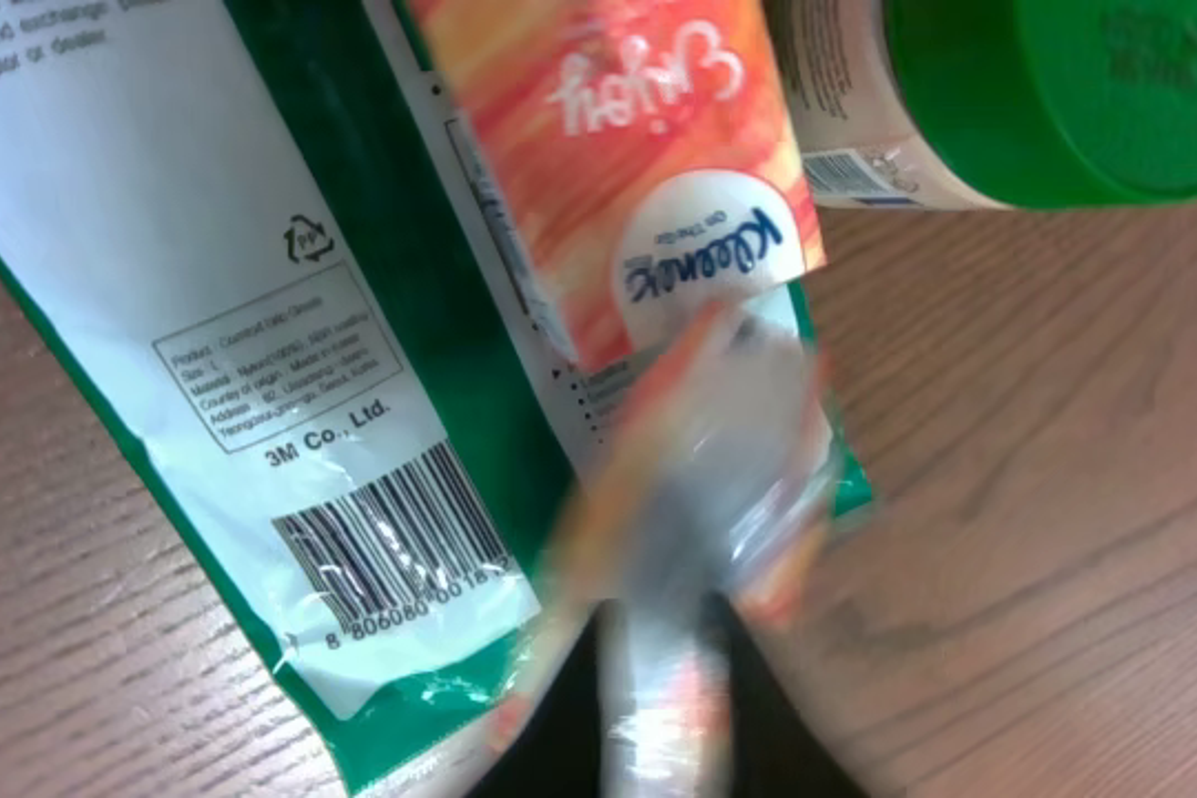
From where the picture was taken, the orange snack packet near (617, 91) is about 110 mm away.
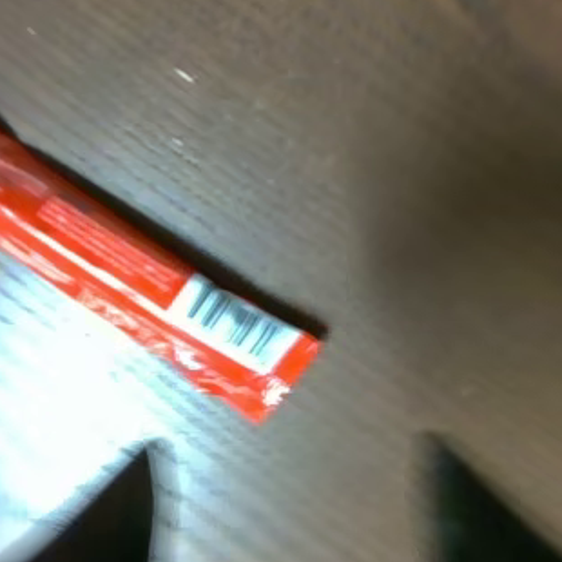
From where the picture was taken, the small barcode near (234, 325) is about 158 mm away.
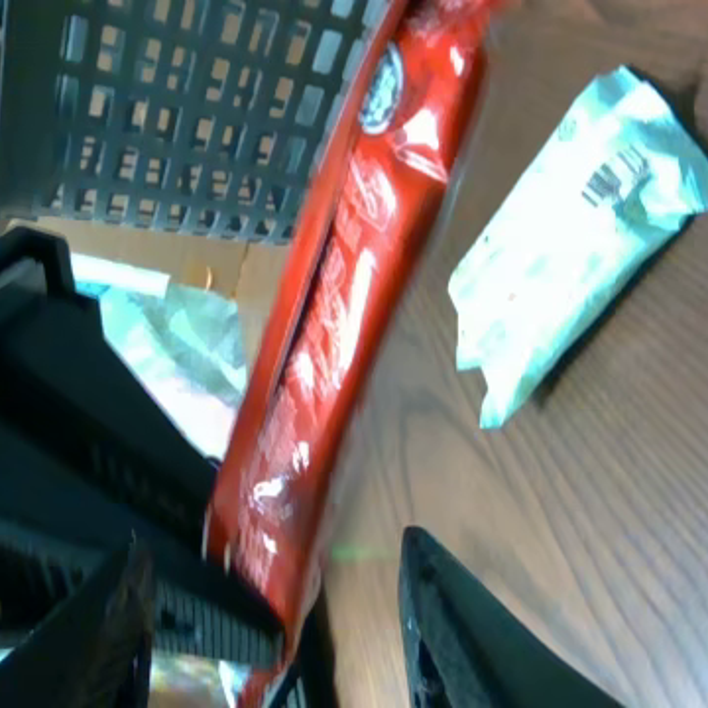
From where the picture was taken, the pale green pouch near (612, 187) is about 219 mm away.
